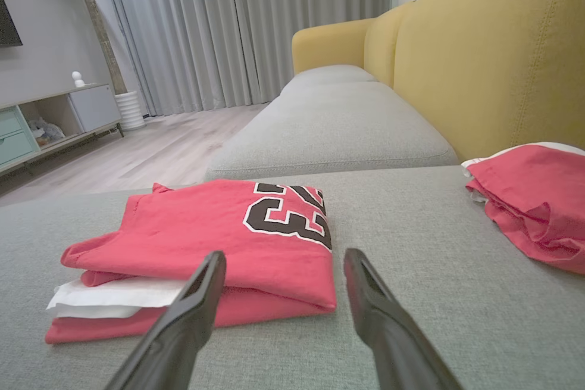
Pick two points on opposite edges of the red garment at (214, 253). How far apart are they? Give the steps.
True size ≈ 20.7 cm
Edges: (62, 263), (331, 246)
Size in pixels = sqrt((331 - 62)^2 + (263 - 246)^2) = 270 px
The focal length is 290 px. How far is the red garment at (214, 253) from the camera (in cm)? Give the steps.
Depth = focal length * true size / size in pixels = 290 * 20.7 / 270 = 22.2 cm
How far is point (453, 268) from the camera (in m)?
0.221
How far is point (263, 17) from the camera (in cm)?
307.4
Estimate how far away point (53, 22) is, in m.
2.404
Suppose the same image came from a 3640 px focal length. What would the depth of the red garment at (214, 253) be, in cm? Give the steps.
Depth = focal length * true size / size in pixels = 3640 * 20.7 / 270 = 279.1 cm
